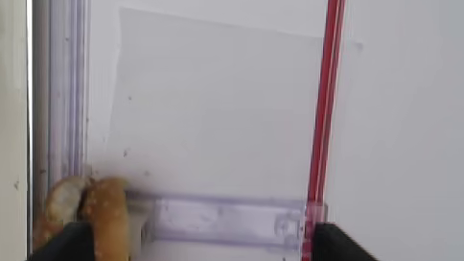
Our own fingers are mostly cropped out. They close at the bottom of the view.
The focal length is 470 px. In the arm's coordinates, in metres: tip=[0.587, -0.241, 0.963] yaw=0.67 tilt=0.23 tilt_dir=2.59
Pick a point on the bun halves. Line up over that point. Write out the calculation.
Bun halves: pixel (106, 242)
Spot straight below the gripper: (225, 134)
Error right in the picture ~ -0.056 m
Error up in the picture ~ -0.042 m
Picture right, in the arm's axes = (cos(yaw), sin(yaw)) = (cos(0.67), sin(0.67)) = (0.784, 0.621)
Picture up, in the arm's axes = (-sin(yaw), cos(yaw)) = (-0.621, 0.784)
Move = error right * picture right + error up * picture up = -0.056 * (0.784, 0.621) + (-0.042) * (-0.621, 0.784) = (-0.018, -0.068) m
Target = tip + move = (0.587, -0.241) + (-0.018, -0.068) = (0.569, -0.309) m
Length of the move = sqrt((-0.018)**2 + (-0.068)**2) = 0.070 m
Lined up before the move (within 0.02 m)? 0.070 >= 0.02, so no
